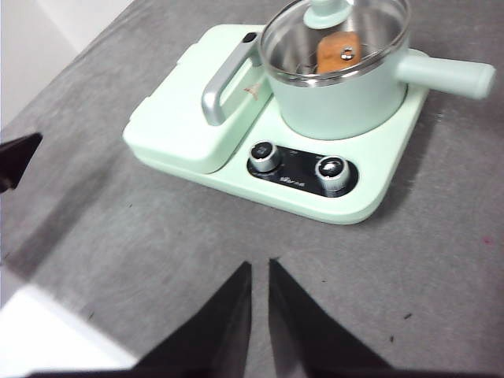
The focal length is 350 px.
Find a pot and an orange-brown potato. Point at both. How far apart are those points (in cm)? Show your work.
Pot: pixel (347, 94), depth ≈ 34.9 cm
Orange-brown potato: pixel (339, 54), depth ≈ 35.4 cm
Difference in the image plane ≈ 4.2 cm
Depth difference = 35.4 − 34.9 = 0.5 cm
Straight-line distance = √(difference in the image plane² + depth difference²) = √(4.2² + 0.5²) = 4.2 cm
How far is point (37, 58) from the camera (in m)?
1.320
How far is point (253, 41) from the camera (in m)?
0.442
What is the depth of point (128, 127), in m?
0.486
